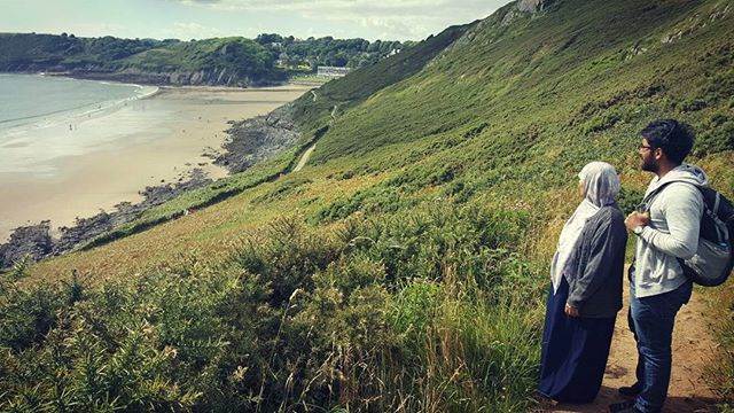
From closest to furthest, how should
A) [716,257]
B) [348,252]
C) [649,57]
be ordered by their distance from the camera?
1. [716,257]
2. [348,252]
3. [649,57]

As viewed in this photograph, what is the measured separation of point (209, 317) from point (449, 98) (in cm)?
6167

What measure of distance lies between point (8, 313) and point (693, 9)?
53116 millimetres

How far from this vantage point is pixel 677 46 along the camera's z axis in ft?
114

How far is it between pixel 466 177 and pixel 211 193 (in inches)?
1014

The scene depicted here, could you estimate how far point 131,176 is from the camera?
5172 centimetres

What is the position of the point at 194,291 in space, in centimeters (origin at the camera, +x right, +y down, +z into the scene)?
(-150, 74, 430)

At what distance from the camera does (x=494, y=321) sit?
15.0ft

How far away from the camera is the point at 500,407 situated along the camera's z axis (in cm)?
384

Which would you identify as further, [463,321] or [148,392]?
[463,321]

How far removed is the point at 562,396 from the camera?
432cm

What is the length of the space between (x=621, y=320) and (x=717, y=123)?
49.8ft

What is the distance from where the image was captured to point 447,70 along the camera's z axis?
78.9 meters

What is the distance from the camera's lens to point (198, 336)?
3748 millimetres

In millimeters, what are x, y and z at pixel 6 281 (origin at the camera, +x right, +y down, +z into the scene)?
(-3492, 727, 4793)

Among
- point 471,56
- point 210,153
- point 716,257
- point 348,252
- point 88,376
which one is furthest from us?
point 471,56

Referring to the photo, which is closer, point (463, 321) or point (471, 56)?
point (463, 321)

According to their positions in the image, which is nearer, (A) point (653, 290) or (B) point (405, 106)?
(A) point (653, 290)

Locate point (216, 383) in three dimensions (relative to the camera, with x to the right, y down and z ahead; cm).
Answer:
(-103, 121, 339)

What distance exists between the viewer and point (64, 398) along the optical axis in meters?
2.99

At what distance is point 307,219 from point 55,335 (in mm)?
21864

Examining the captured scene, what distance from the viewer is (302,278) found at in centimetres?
504

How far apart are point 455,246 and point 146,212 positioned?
39144 millimetres
